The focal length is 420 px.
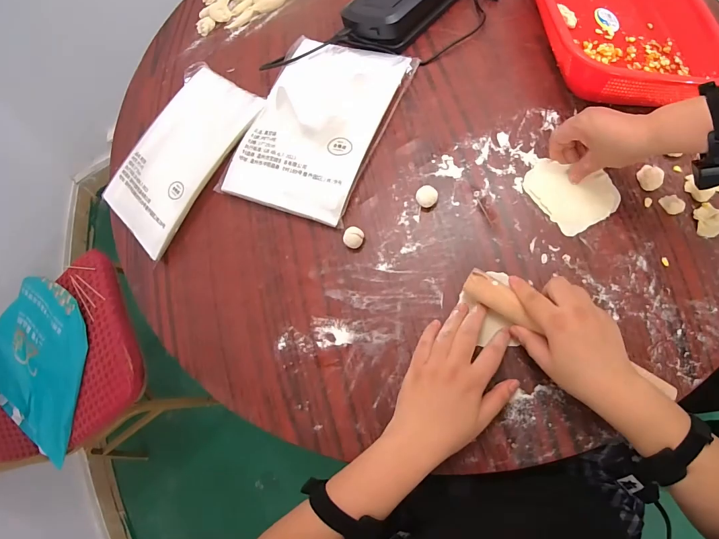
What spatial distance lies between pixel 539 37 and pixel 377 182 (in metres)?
0.315

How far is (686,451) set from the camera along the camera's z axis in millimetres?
240

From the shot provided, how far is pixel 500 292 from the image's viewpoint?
15.11 inches

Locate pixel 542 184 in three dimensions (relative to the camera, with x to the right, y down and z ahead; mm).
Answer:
(203, -97, 427)

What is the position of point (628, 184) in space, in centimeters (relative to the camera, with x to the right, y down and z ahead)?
(31.2, -10.1, 40.8)

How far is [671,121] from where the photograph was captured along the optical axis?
28.7 centimetres

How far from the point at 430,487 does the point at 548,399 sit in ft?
0.493

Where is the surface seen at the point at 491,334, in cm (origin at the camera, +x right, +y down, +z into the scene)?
(12.9, 6.6, 39.3)

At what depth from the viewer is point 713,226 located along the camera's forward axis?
35.8cm

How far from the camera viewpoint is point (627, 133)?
1.058 feet

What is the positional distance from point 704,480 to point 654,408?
82mm

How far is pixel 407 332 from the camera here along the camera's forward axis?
0.419 meters

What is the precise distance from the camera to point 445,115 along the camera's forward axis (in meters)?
0.476

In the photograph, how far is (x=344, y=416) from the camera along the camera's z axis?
41.0 cm

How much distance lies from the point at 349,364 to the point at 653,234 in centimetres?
37.2

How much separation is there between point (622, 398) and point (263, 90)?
0.571 meters

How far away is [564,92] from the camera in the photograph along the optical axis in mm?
452

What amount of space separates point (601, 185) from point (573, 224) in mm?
67
